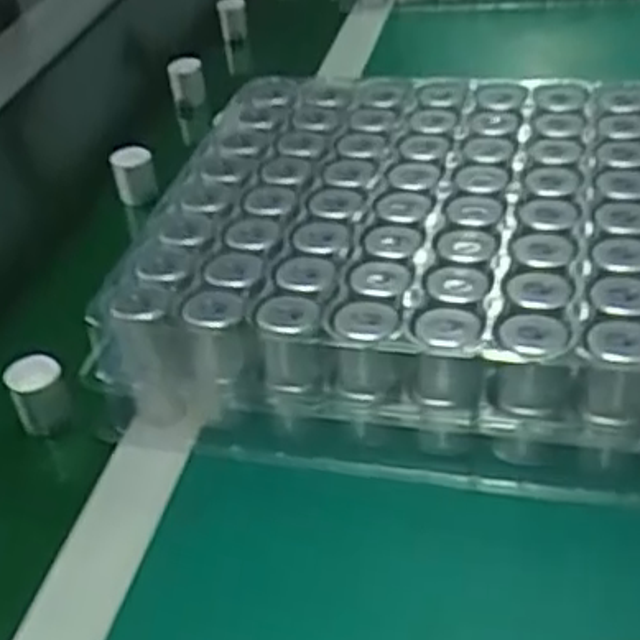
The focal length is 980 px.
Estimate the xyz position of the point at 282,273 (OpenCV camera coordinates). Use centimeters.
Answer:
(-2.0, -2.4, 52.1)

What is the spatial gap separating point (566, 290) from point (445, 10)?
671 millimetres

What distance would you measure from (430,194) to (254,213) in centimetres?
10.4

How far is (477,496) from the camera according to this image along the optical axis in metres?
0.484

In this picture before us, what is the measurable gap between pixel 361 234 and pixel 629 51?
2.084 ft

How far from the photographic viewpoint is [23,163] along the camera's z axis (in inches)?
70.02

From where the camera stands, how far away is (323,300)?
503 mm

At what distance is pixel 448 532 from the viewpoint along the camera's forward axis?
19.71 inches

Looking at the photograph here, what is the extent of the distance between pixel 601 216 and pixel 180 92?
52.0cm

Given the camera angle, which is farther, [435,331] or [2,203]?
[2,203]

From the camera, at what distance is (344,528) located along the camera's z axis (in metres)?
0.517

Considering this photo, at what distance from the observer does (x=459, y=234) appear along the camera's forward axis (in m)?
0.541

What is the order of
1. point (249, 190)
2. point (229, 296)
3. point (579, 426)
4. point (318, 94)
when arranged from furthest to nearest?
point (318, 94), point (249, 190), point (229, 296), point (579, 426)

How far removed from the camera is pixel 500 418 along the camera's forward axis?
0.469 metres

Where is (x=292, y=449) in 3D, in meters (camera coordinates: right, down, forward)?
(-0.015, 0.068, 0.513)

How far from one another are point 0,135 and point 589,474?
1.518 metres

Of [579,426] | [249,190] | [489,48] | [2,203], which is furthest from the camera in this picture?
[2,203]

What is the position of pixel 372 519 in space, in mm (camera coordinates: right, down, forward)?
(27, 103, 509)

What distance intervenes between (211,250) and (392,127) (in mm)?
176

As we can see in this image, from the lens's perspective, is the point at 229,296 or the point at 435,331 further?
the point at 229,296

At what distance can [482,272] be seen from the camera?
506 mm

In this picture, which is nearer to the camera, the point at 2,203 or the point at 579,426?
the point at 579,426

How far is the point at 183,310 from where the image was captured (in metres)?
0.496
